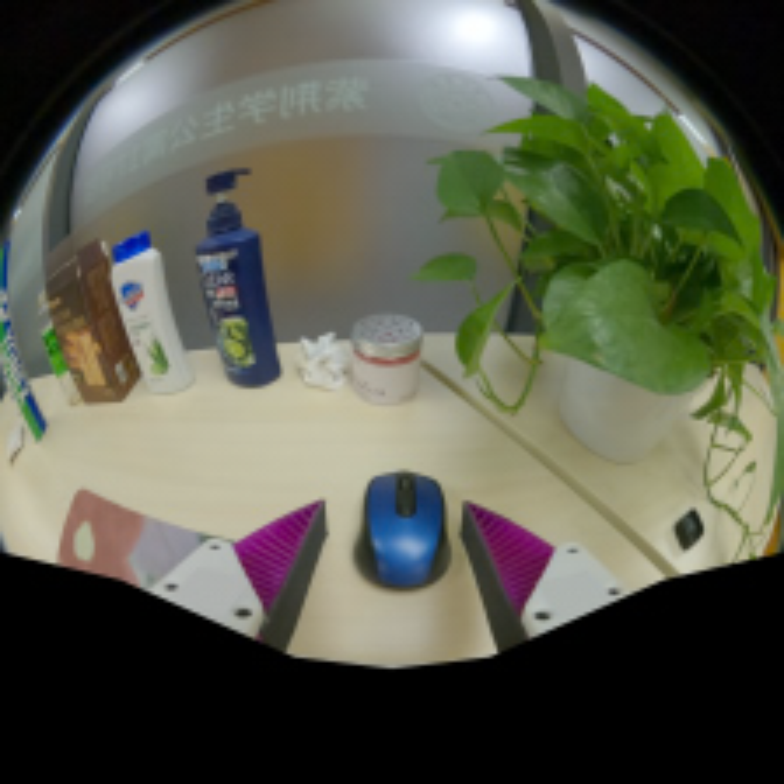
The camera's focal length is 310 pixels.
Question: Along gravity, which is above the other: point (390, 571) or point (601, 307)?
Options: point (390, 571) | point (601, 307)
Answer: point (601, 307)

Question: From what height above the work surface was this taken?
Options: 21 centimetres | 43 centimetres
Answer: 21 centimetres

